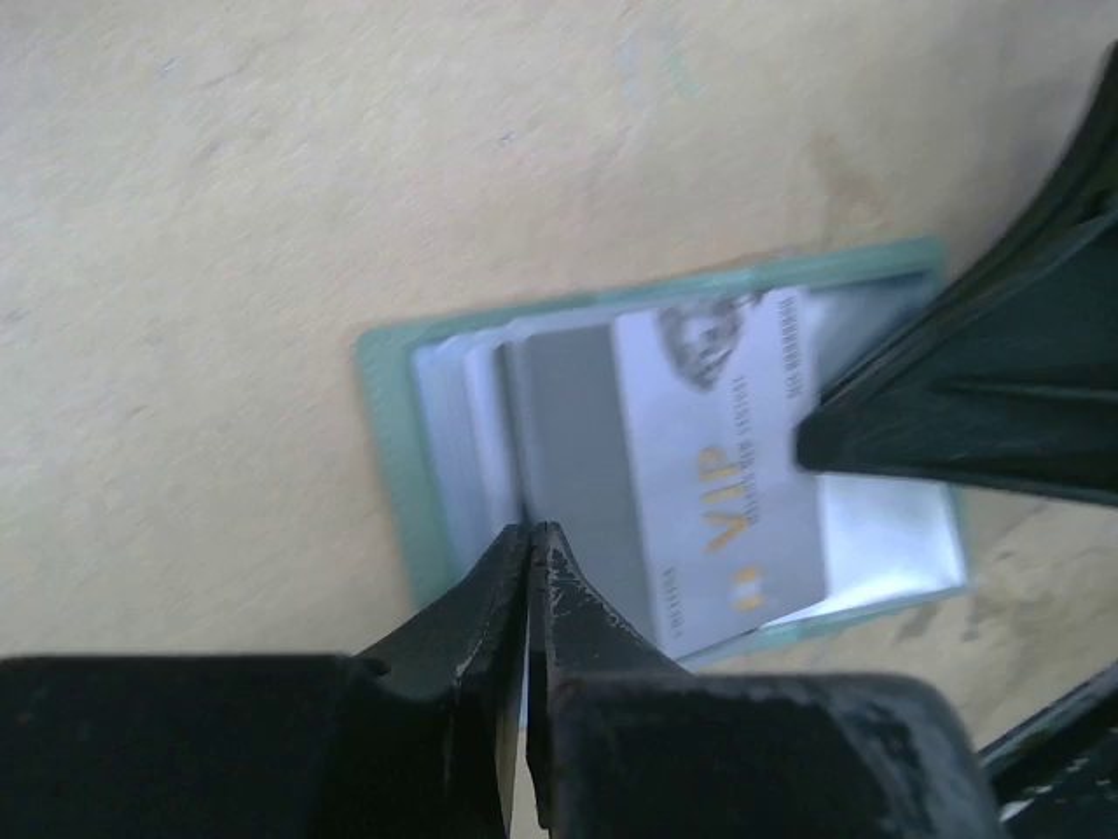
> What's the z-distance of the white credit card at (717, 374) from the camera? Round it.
17 centimetres, roughly.
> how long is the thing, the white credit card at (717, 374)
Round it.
around 9 centimetres
